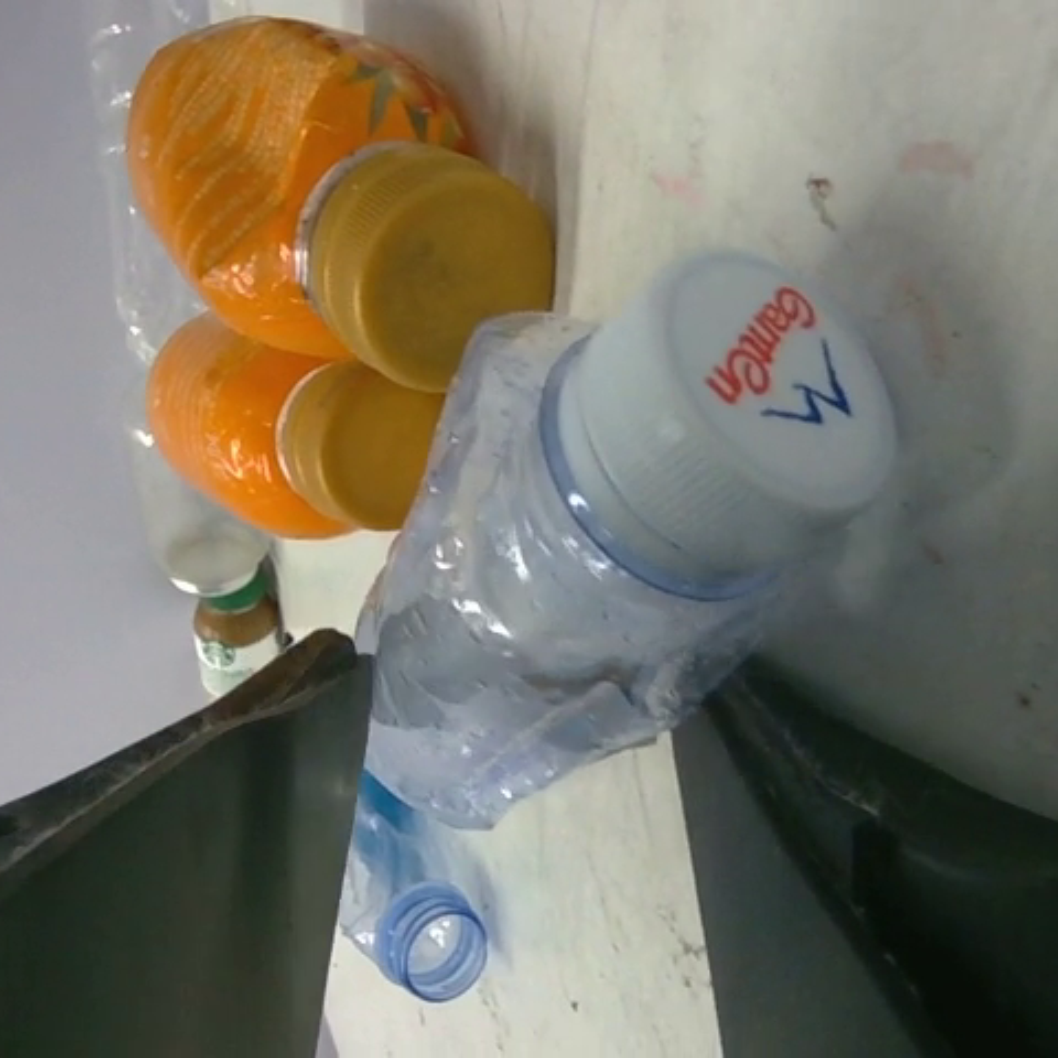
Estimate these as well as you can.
(1) Determine whether the bottle at [664, 452] is narrower than 2 centimeters.
A: Yes B: No
Solution: B
